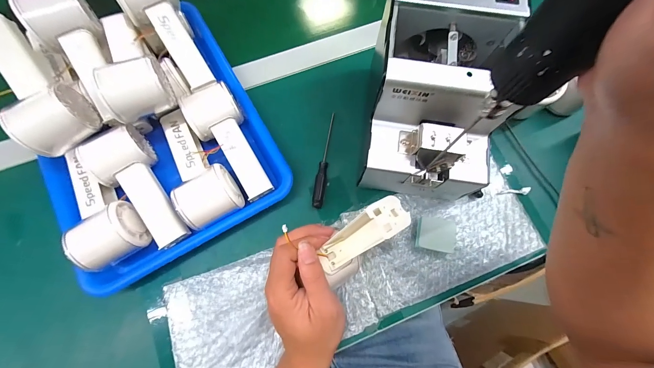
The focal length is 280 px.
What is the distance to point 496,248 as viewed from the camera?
1.106ft

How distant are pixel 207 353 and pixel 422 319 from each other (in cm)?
33.2

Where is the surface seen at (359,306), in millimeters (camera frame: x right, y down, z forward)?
(37, 140, 322)

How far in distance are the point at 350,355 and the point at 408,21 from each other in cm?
45.7

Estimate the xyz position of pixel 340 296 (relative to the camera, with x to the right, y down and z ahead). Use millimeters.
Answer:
(15, 128, 320)

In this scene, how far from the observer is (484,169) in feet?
0.943

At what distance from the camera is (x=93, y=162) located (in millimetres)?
309

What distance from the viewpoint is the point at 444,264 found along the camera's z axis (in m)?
0.333

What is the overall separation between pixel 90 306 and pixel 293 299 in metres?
0.255

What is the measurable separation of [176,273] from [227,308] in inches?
2.95

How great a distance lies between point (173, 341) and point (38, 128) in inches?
10.46

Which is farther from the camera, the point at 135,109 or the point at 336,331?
the point at 135,109

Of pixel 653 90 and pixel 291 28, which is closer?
pixel 653 90

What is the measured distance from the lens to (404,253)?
0.333 metres

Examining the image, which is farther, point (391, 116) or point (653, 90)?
point (391, 116)

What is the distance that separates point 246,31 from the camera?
561 mm

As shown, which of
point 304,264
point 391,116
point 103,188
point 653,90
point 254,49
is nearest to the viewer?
point 653,90

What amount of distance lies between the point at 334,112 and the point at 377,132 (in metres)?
0.112

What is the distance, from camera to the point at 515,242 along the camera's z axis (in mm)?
342

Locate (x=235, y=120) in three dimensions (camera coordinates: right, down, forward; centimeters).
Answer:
(-11.2, -7.7, 34.3)

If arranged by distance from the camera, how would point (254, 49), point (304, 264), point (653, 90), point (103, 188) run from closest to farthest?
point (653, 90)
point (304, 264)
point (103, 188)
point (254, 49)

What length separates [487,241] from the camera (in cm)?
34.0

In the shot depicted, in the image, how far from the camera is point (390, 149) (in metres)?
0.292
